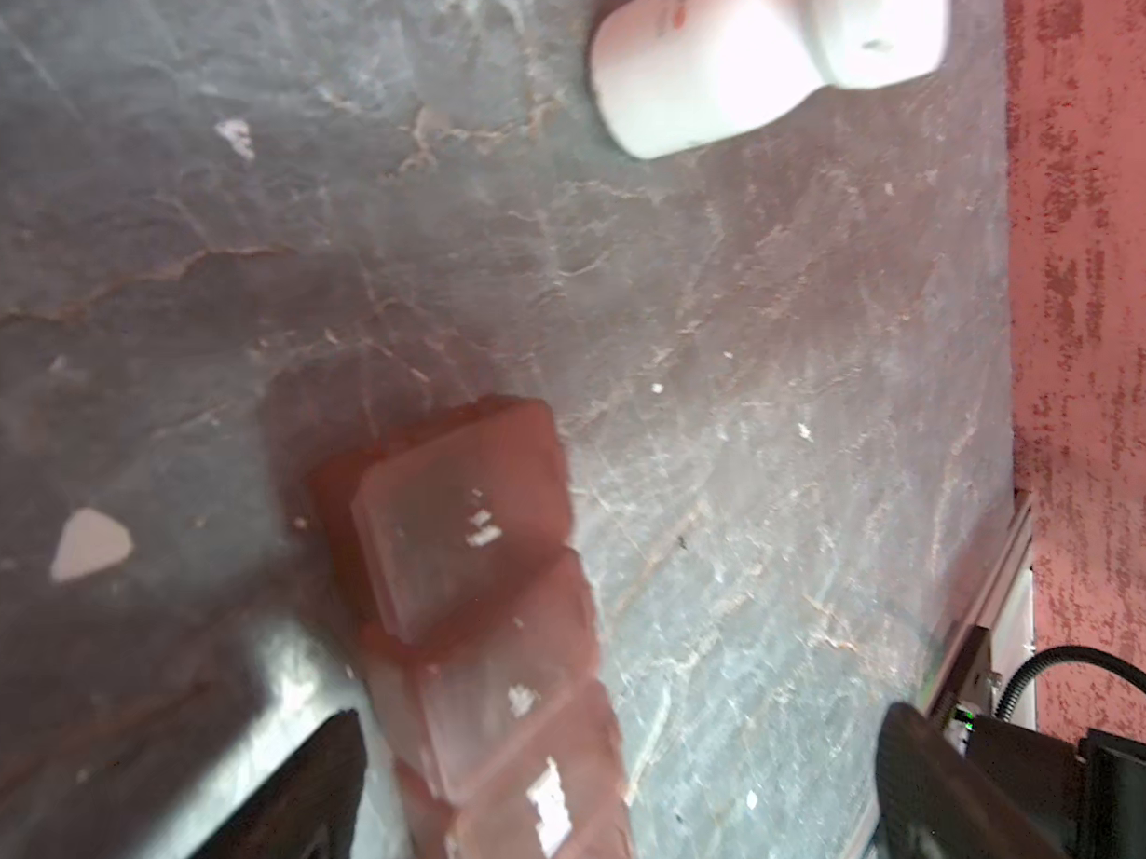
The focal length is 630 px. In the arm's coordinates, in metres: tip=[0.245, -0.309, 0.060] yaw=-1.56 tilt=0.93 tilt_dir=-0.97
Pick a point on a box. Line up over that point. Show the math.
Box: at (492, 612)
Where the gripper would land: (504, 693)
Gap right in the picture ≈ -0.003 m
Gap up in the picture ≈ 0.015 m
Picture right, in the arm's axes = (cos(yaw), sin(yaw)) = (cos(-1.56), sin(-1.56)) = (0.011, -1.000)
Picture up, in the arm's axes = (-sin(yaw), cos(yaw)) = (1.000, 0.011)
Move = gap right × picture right + gap up × picture up = -0.003 × (0.011, -1.000) + 0.015 × (1.000, 0.011) = (0.015, 0.003) m
Goal = tip + move = (0.245, -0.309) + (0.015, 0.003) = (0.260, -0.306) m
Length of the move = √(0.015² + 0.003²) = 0.015 m
Lined up before the move (within 0.02 m)? 0.015 < 0.02, so yes
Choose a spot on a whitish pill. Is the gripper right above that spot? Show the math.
Whitish pill: at (89, 543)
Where the gripper would land: (504, 693)
Gap right in the picture ≈ -0.054 m
Gap up in the picture ≈ 0.032 m
Picture right, in the arm's axes = (cos(yaw), sin(yaw)) = (cos(-1.56), sin(-1.56)) = (0.011, -1.000)
Picture up, in the arm's axes = (-sin(yaw), cos(yaw)) = (1.000, 0.011)
Move = gap right × picture right + gap up × picture up = -0.054 × (0.011, -1.000) + 0.032 × (1.000, 0.011) = (0.031, 0.054) m
Goal = tip + move = (0.245, -0.309) + (0.031, 0.054) = (0.276, -0.255) m
Length of the move = √(0.031² + 0.054²) = 0.062 m
Lined up (within 0.02 m)? 0.062 ≥ 0.02, so no
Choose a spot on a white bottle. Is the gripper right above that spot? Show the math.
White bottle: at (768, 23)
Where the gripper would land: (504, 693)
Gap right in the picture ≈ 0.043 m
Gap up in the picture ≈ 0.119 m
Picture right, in the arm's axes = (cos(yaw), sin(yaw)) = (cos(-1.56), sin(-1.56)) = (0.011, -1.000)
Picture up, in the arm's axes = (-sin(yaw), cos(yaw)) = (1.000, 0.011)
Move = gap right × picture right + gap up × picture up = 0.043 × (0.011, -1.000) + 0.119 × (1.000, 0.011) = (0.119, -0.042) m
Goal = tip + move = (0.245, -0.309) + (0.119, -0.042) = (0.364, -0.351) m
Length of the move = √(0.119² + (-0.042)²) = 0.126 m
Lined up (within 0.02 m)? 0.126 ≥ 0.02, so no
